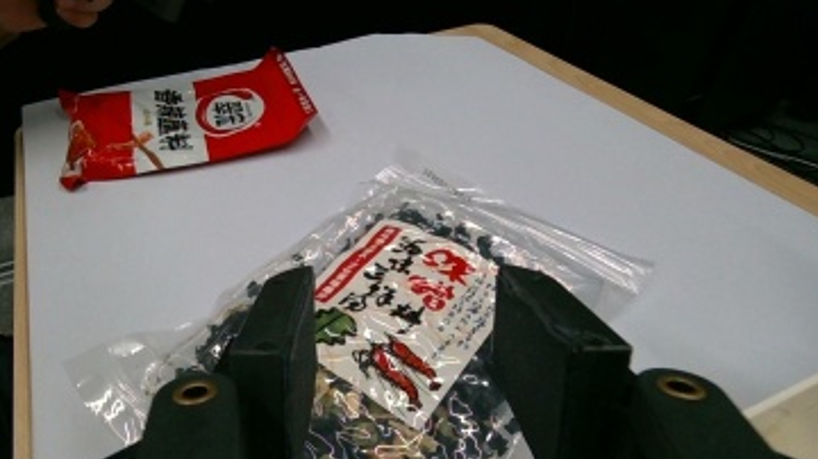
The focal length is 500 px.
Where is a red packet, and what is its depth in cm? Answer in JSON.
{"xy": [153, 128], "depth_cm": 43.1}
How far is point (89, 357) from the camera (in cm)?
23.5
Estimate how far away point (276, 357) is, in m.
0.070
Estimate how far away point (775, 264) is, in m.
0.317
